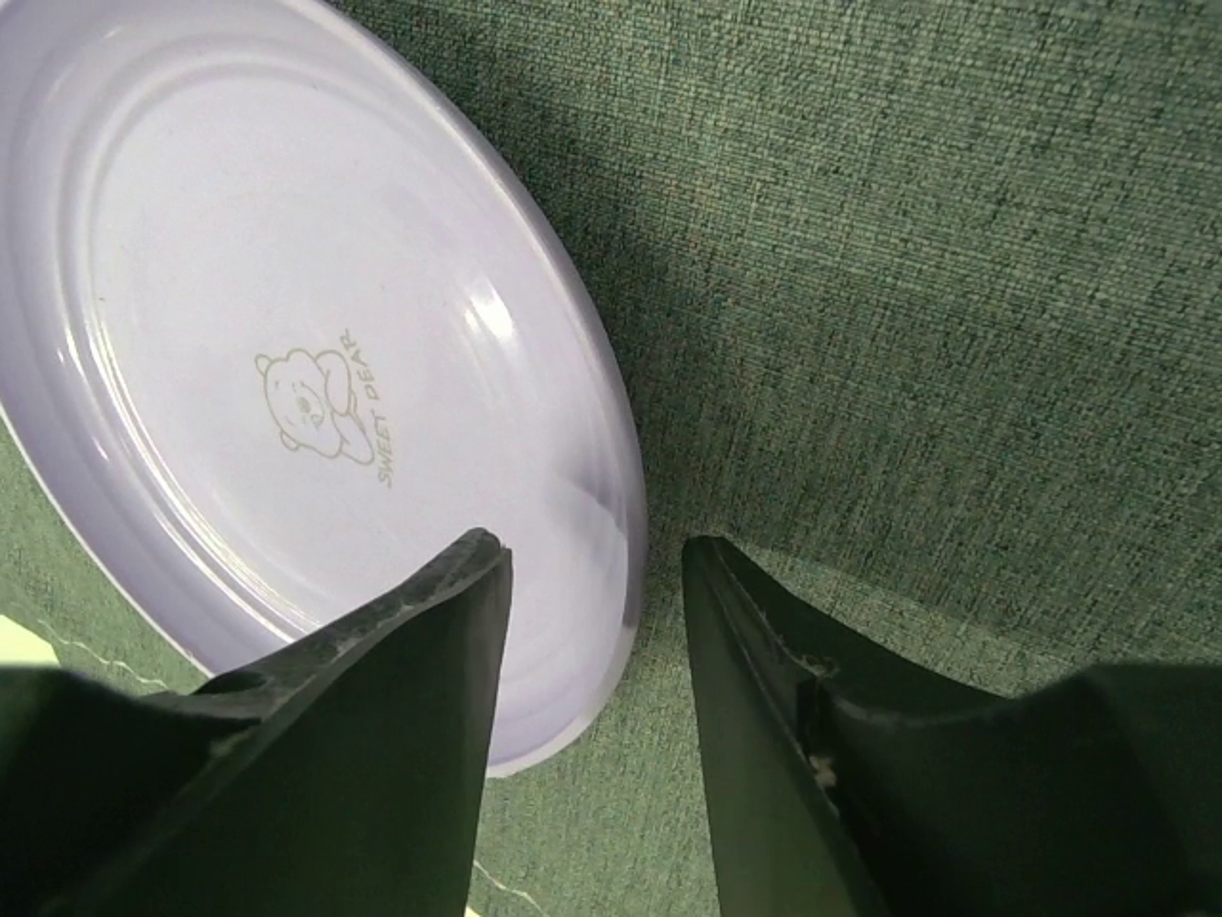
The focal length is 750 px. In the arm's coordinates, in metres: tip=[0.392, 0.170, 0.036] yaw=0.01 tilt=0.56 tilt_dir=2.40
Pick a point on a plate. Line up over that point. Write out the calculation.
Plate: pixel (302, 342)
Spot straight below the gripper: (607, 529)
Offset right in the picture ≈ -0.084 m
Offset up in the picture ≈ 0.025 m
Picture right, in the arm's axes = (cos(yaw), sin(yaw)) = (cos(0.01), sin(0.01)) = (1.000, 0.010)
Picture up, in the arm's axes = (-sin(yaw), cos(yaw)) = (-0.010, 1.000)
Move = offset right · picture right + offset up · picture up = -0.084 · (1.000, 0.010) + 0.025 · (-0.010, 1.000) = (-0.084, 0.024) m
New position = tip + move = (0.392, 0.170) + (-0.084, 0.024) = (0.308, 0.194) m
Length of the move = √((-0.084)² + 0.024²) = 0.087 m
Lined up already (within 0.02 m)? 0.087 ≥ 0.02, so no
